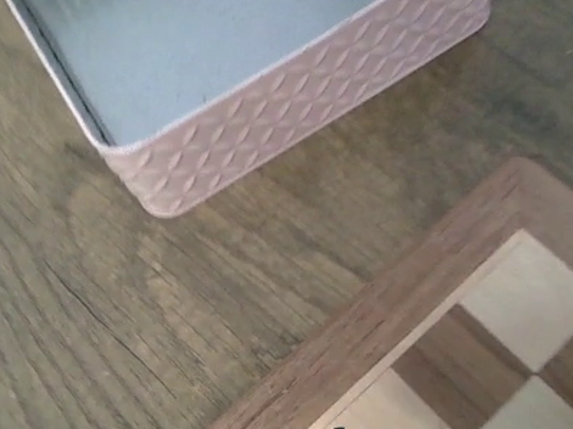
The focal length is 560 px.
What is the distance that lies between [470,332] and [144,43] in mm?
194

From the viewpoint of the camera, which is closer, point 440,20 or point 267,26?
point 440,20

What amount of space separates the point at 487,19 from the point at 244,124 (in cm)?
12.2

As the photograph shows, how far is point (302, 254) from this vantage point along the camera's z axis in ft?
0.703

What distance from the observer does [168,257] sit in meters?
0.221

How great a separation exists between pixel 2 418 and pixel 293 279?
0.397 feet

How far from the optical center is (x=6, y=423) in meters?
0.201

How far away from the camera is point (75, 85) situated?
0.258 metres

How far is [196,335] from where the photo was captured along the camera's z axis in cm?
20.6

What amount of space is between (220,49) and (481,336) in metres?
0.169

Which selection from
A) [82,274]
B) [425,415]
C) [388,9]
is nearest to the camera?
[425,415]

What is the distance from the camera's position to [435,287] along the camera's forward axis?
0.580 ft

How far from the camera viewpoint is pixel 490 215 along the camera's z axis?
0.185 meters

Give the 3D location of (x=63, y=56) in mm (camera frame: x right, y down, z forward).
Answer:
(-104, -74, 270)

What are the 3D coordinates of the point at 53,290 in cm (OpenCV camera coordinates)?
(-9.3, 3.1, 22.2)

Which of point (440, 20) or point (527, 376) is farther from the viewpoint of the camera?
point (440, 20)

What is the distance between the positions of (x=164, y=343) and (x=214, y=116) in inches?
3.34

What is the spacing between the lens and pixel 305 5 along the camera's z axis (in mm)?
263

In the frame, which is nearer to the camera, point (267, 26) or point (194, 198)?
point (194, 198)

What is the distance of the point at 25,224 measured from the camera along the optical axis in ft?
0.774

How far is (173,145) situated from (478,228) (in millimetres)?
105

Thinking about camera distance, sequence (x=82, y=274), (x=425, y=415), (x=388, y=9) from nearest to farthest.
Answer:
(x=425, y=415) < (x=388, y=9) < (x=82, y=274)

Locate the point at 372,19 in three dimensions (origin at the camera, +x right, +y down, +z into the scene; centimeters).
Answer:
(3.0, -6.7, 19.9)
